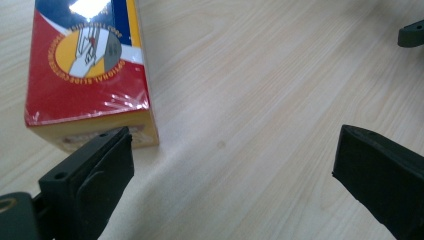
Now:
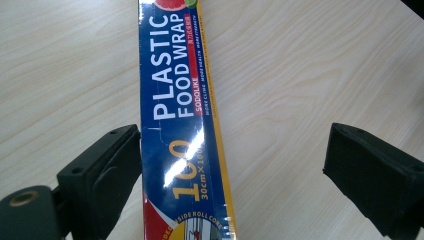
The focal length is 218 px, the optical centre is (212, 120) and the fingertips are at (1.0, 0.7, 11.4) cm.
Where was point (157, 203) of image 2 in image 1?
[48, 15]
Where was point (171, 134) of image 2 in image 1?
out of view
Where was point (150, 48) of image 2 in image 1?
out of view
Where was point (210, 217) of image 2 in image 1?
[109, 27]
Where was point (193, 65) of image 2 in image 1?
out of view
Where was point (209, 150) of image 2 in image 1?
out of view
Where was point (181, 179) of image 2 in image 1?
out of view
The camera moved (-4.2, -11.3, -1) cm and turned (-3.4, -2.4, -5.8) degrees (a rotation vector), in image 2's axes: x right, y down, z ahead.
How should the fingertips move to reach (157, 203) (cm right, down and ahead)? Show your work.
In image 1: (48, 15)
Lens distortion: small
With the camera's turn undone = (48, 15) rotated by (3.4, 2.4, 5.8) degrees = (69, -14)
Shift in y = -14 - 203 = -217 px
Pixels from centre = -14 - 120 = -134 px
Depth = (focal length * move down - pixels from centre * move ahead) / shift = (218 * (-11.3) - (-134) * (-1)) / (-217) = (-2463.4 - 134) / (-217) = -2597.4 / (-217) = 12.0 cm
Right of the camera = (x - centre x) * depth / focal length = (157 - 212) * 12.0 / 218 = -3.0 cm
Down from the camera = (y - centre y) * depth / focal length = (203 - 120) * 12.0 / 218 = 4.6 cm
From the fingertips = (right, down, depth) - fingertips = (-3.0, 4.6, 12.0) - (1.0, 0.7, 11.4) = (-4.0, 3.9, 0.6) cm
Between the fingers? no
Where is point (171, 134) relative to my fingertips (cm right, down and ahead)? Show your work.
In image 1: out of view, so can't triangulate
Estimated depth ~ 13.3 cm
Right of the camera = (x - centre x) * depth / focal length = (171 - 212) * 13.3 / 218 = -2.5 cm
Down from the camera = (y - centre y) * depth / focal length = (134 - 120) * 13.3 / 218 = 0.9 cm
From the fingertips = (right, down, depth) - fingertips = (-2.5, 0.9, 13.3) - (1.0, 0.7, 11.4) = (-3.5, 0.2, 1.9) cm
Between the fingers? no
